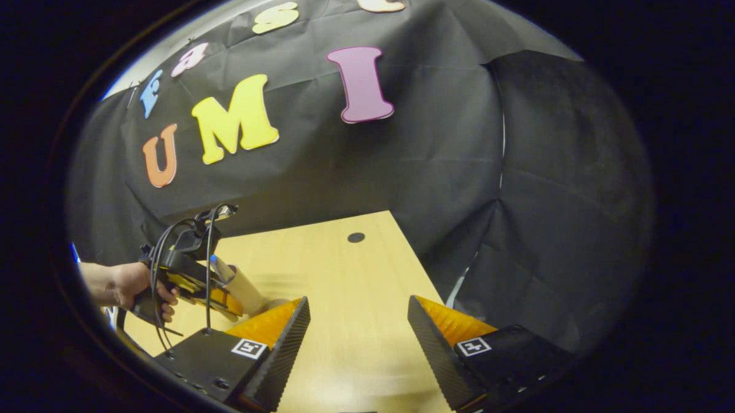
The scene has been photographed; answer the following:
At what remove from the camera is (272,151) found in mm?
582

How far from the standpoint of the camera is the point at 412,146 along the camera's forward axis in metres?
0.61

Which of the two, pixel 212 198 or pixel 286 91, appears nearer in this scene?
pixel 286 91

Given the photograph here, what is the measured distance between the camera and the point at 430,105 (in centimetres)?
53.3

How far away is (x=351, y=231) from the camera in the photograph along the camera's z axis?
2.119 feet

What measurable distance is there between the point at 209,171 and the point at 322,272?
60.8cm

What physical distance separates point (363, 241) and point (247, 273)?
36.9 centimetres

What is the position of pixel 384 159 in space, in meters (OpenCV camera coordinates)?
(0.058, -0.175, 0.632)

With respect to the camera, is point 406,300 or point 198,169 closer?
point 406,300

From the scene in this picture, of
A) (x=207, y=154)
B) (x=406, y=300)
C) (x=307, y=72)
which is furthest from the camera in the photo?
(x=207, y=154)

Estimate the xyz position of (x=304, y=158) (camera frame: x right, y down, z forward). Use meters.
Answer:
(-0.203, -0.180, 0.605)

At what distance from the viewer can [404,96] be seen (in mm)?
522

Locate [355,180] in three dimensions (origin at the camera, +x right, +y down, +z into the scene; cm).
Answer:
(-3.9, -10.3, 66.7)

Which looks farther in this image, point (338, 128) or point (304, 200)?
point (304, 200)

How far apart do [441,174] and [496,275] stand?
0.54 meters

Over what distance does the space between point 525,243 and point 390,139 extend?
0.62 metres

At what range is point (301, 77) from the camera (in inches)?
18.39

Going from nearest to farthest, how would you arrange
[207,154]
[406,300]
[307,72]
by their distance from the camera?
[406,300] < [307,72] < [207,154]

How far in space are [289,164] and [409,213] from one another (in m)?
0.47

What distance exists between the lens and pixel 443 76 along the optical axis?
0.48 meters

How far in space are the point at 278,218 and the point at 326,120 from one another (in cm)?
44.4

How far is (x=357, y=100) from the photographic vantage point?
517 millimetres

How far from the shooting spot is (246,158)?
0.58m
